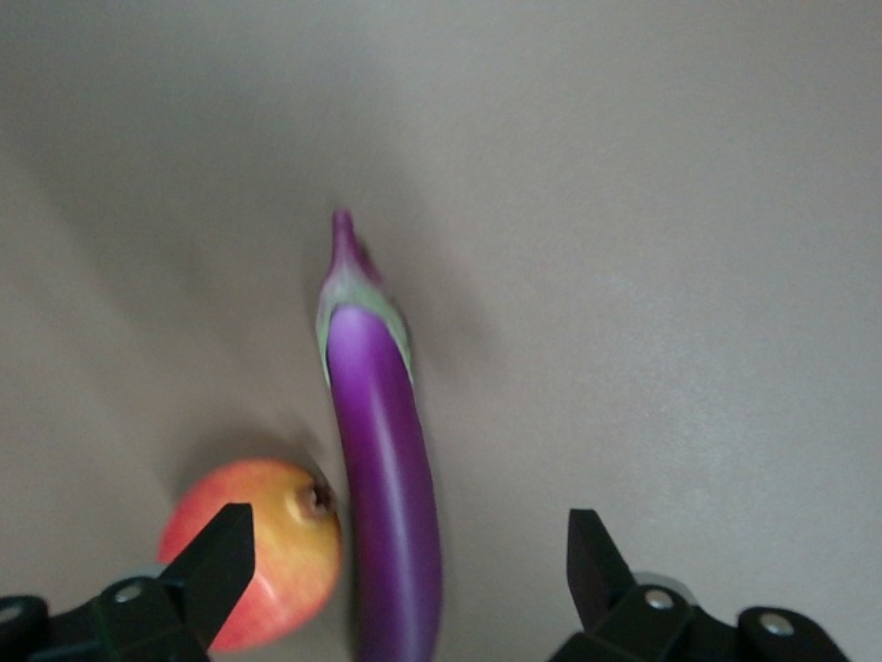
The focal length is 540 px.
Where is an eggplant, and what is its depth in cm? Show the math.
Position in the image: (385, 468)
Endpoints: (340, 441), (422, 431)
Size in pixels = sqrt((422 - 340)^2 + (441 - 431)^2) = 83 px
Real size: about 3.5 cm
Depth = focal length * real size / size in pixels = 540 * 3.5 / 83 = 22.8 cm
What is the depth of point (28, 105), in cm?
24.1
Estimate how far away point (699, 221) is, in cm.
23.2
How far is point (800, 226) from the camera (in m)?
0.230
